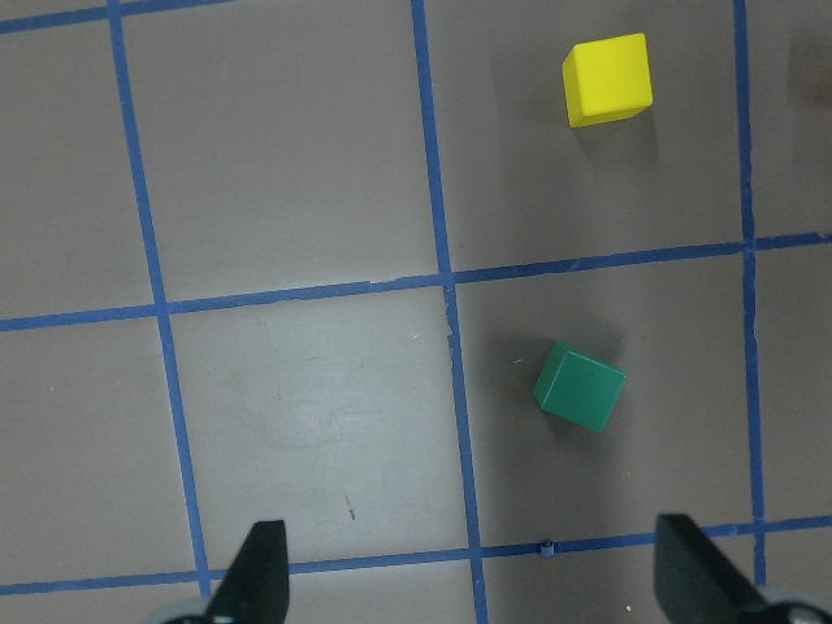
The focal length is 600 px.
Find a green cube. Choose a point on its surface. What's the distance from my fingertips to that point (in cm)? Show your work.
Where the fingertips would meet: pixel (466, 530), depth ≈ 16.0 cm
Green cube: pixel (579, 386), depth ≈ 44.8 cm
Forward = object depth − fingertip depth = 44.8 − 16.0 = 28.8 cm
Right of the fingertips ≈ 10.6 cm
Down from the fingertips ≈ -0.4 cm
Distance = √(forward² + right² + down²) = √(28.8² + 10.6² + (-0.4)²) = 30.7 cm
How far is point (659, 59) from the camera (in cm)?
46.6
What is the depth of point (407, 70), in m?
0.473
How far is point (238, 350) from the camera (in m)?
0.506
